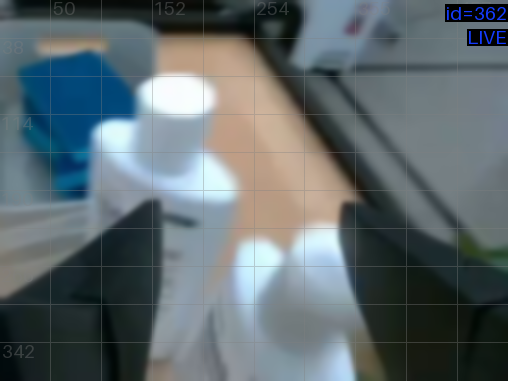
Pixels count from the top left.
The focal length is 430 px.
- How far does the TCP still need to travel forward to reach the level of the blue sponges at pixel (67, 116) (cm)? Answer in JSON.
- {"answer_cm": 19.3}
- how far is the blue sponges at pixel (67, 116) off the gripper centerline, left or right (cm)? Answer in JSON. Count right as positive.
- {"right_cm": -11.5}
